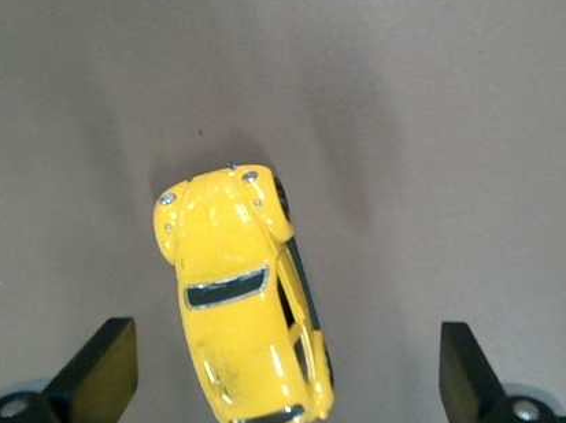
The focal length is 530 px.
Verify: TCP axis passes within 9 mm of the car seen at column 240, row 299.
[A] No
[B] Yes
A
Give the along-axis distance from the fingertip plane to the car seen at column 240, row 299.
15 mm
